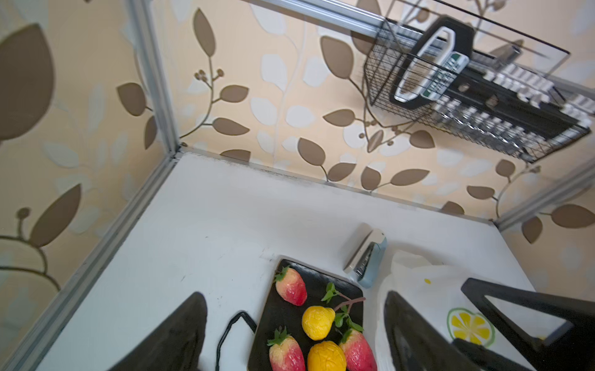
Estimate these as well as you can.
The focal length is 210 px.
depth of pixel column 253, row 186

Around 618 millimetres

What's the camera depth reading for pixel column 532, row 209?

Around 697 millimetres

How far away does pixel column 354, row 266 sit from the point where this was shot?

Around 490 millimetres

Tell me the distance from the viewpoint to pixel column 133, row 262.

Around 424 millimetres

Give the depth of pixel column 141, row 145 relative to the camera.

Around 549 millimetres

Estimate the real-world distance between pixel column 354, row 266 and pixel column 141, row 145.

Around 615 millimetres

